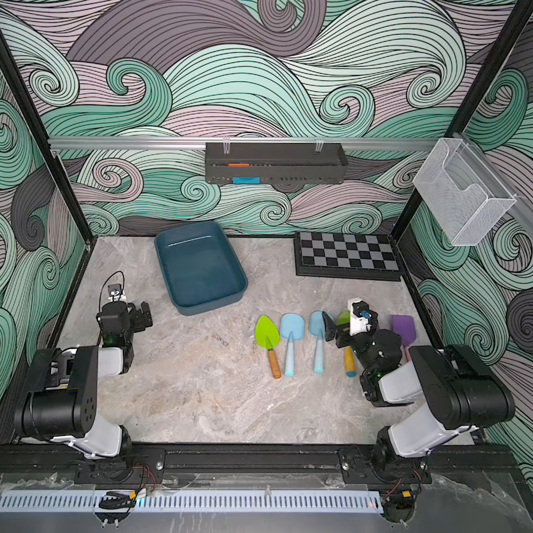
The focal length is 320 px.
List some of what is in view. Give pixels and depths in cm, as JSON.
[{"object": "black folding chessboard", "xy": [340, 255], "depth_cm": 112.5}]
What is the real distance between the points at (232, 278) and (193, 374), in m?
0.347
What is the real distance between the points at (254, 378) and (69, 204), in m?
0.853
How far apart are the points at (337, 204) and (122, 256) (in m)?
0.807
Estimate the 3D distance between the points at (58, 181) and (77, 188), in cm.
6.8
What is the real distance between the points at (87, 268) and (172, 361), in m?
0.479
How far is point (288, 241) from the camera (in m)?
1.229
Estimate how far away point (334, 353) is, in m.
0.932
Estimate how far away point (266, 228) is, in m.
1.254
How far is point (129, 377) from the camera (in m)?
0.886
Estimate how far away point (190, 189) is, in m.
1.128
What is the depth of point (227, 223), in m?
1.225
